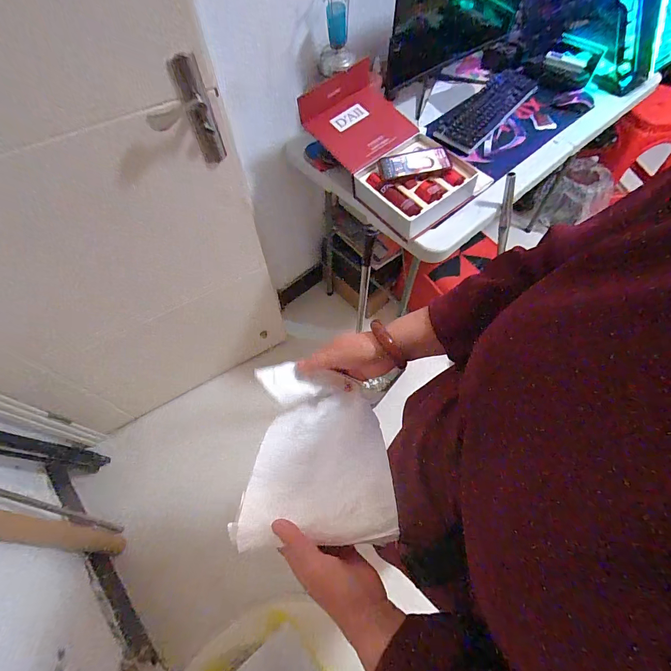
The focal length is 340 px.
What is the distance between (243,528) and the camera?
0.34m

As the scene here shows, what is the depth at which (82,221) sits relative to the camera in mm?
931

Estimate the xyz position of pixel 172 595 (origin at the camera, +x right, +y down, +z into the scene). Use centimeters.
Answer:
(-52.3, 83.4, 110.3)

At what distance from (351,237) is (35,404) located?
1220 mm

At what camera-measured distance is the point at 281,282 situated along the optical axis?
146.3 centimetres

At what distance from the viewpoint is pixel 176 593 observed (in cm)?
111.1

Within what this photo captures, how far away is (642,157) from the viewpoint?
168.7cm

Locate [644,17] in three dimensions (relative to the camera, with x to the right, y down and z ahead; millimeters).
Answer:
(917, -944, 1021)

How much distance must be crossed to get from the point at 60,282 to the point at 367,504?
1128 mm

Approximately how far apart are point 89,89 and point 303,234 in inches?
29.36

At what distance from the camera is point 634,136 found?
161.2cm

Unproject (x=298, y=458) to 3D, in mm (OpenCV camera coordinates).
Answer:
(-43, 145, 404)

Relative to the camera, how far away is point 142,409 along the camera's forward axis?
1371 millimetres

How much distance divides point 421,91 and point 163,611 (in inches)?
72.35

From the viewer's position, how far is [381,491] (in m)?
0.37

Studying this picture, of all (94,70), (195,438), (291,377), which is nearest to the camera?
(291,377)

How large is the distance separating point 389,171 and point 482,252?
0.65 m

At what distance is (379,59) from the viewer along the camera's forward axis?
3.229ft

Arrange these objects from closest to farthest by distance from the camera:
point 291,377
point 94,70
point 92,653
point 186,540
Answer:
point 291,377
point 94,70
point 92,653
point 186,540

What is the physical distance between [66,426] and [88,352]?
0.873 ft

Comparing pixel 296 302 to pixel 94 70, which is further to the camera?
pixel 296 302

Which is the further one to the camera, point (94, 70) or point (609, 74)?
point (609, 74)
